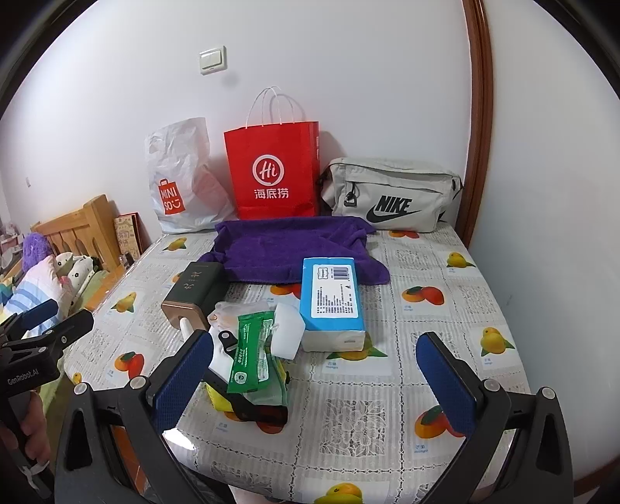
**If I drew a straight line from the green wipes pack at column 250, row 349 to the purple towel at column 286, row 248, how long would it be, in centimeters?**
roughly 30.7 centimeters

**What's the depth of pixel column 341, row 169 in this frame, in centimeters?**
Maybe 57.0 centimeters.

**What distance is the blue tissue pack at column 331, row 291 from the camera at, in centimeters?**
It's about 35.2 centimeters away.

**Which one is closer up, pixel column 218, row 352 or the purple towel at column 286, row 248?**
Pixel column 218, row 352 is nearer.

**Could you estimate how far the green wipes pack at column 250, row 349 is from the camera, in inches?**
I'd say 11.0 inches.

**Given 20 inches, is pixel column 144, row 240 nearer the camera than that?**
No.

